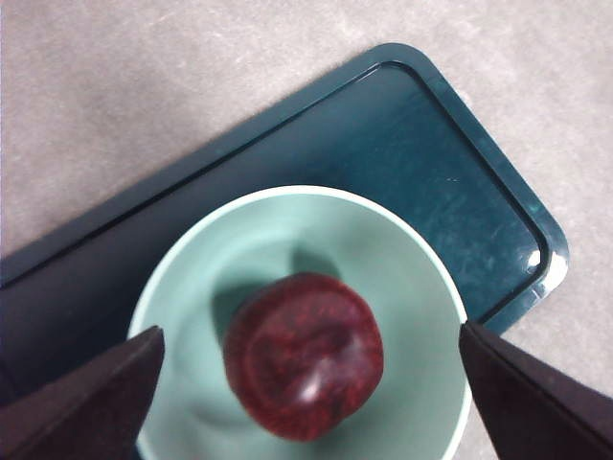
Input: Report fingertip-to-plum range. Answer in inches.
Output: Around 1.3in.
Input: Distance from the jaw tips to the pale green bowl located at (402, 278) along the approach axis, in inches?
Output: Around 2.2in.
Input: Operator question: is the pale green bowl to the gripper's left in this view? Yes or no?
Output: No.
